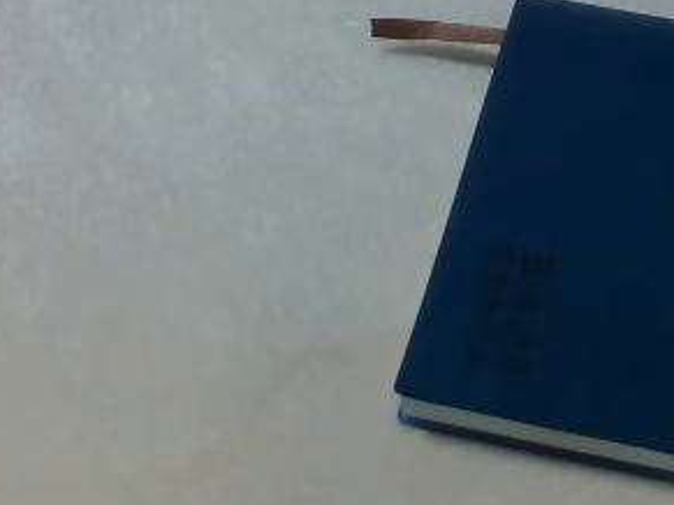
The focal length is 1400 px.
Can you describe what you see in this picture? A dark blue notebook with a brown ribbon sticking out lies on a pale, greyish surface, partly cut off by the right edge of the view.
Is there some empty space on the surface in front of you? Yes, the left side of the surface is clear.
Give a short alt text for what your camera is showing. A closed navy notebook with a brown ribbon marker on a light surface.
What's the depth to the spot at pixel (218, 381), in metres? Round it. 0.39 m
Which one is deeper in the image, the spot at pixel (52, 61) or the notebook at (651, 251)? the spot at pixel (52, 61)
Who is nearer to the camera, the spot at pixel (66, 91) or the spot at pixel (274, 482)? the spot at pixel (274, 482)
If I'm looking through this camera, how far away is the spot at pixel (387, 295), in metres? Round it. 0.40 m
